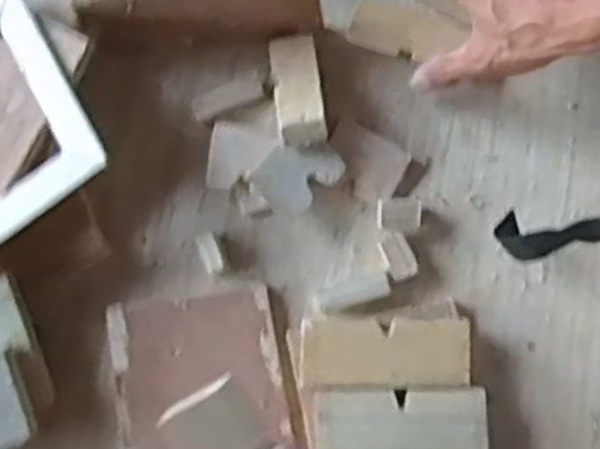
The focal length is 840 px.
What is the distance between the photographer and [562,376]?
560 millimetres

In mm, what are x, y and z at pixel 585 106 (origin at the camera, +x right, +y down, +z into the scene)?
(202, -83, 578)

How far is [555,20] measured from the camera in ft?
1.581

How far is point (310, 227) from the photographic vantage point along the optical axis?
582mm

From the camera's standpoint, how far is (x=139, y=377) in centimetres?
58.7

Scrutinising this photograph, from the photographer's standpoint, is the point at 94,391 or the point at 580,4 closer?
the point at 580,4

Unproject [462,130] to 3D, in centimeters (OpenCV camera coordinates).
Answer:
(11.6, -6.6, 58.8)

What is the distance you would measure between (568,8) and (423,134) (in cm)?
14.9

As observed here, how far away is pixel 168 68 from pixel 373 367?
0.261 meters

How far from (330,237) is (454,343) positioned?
11.0 cm

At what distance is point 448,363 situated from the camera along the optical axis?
21.64 inches

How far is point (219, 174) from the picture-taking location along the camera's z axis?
0.589 m

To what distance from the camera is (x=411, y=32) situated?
1.891ft

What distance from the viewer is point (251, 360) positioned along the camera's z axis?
0.575 m

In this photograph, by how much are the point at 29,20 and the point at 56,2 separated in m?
0.021

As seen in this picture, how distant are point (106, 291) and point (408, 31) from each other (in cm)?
27.5

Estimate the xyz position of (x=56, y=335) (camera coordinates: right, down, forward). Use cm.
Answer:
(-16.1, 7.2, 59.1)

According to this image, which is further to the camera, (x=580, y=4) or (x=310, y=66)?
(x=310, y=66)

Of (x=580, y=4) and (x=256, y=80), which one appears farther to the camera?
(x=256, y=80)

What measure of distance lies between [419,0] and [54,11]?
0.832ft

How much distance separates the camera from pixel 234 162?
0.581 meters
